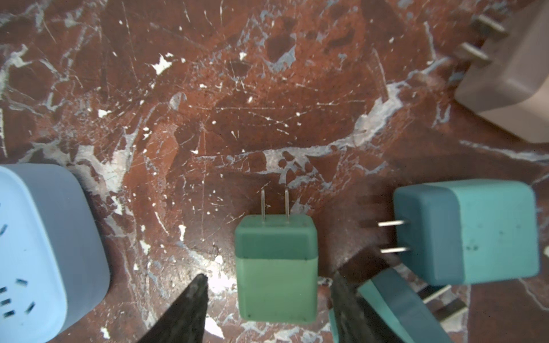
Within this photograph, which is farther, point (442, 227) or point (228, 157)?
point (228, 157)

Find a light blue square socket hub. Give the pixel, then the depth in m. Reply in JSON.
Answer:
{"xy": [45, 252], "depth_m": 0.104}

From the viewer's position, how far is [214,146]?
121 millimetres

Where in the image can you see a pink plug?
(511, 80)

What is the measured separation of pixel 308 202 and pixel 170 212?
0.291 ft

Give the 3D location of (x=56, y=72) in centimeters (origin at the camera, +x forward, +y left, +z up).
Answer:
(13.0, 14.1, 6.3)

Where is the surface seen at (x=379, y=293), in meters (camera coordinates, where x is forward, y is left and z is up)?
(0.099, -0.057, -0.058)

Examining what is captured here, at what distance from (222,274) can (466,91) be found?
6.49 inches

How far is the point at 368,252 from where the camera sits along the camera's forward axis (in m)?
0.115

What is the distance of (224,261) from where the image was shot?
124mm

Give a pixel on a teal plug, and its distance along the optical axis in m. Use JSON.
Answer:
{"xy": [475, 232], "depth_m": 0.083}

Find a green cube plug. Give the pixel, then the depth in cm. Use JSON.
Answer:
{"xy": [276, 267], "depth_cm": 9.6}

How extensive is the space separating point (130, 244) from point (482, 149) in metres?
0.219

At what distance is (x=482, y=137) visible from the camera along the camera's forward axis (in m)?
0.105

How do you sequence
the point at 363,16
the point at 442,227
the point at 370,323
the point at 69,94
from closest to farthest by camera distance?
1. the point at 370,323
2. the point at 442,227
3. the point at 363,16
4. the point at 69,94

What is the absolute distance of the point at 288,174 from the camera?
0.384ft

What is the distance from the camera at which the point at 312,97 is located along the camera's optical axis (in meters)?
0.113

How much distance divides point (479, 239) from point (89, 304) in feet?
0.685

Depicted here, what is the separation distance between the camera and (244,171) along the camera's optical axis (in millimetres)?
120

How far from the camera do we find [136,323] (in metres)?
0.133
